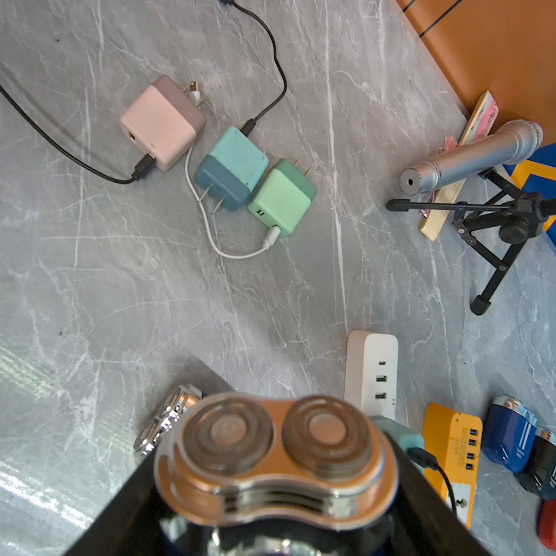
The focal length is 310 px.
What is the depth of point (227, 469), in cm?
6.5
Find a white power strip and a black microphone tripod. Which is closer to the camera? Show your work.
White power strip: at (371, 352), depth ≈ 27.9 cm
Black microphone tripod: at (501, 215), depth ≈ 30.9 cm
Depths: 27.9 < 30.9
Answer: white power strip
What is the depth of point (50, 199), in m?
0.209
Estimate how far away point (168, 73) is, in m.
0.246
